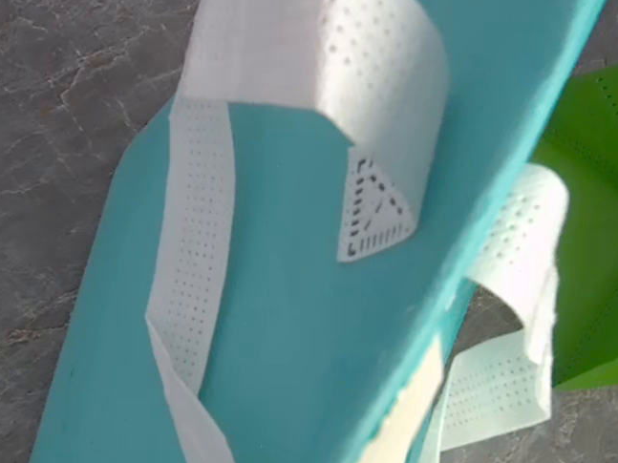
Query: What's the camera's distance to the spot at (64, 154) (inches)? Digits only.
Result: 11.4
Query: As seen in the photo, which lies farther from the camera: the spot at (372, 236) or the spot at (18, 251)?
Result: spot at (18, 251)
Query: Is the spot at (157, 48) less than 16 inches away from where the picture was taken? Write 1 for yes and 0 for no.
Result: 1
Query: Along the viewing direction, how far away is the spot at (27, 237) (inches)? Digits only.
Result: 10.9
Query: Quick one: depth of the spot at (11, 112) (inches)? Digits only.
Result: 11.3
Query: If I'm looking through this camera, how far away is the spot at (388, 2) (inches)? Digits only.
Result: 3.5
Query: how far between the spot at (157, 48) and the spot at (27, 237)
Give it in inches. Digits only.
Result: 4.1
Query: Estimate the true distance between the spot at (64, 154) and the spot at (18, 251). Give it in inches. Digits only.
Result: 1.8
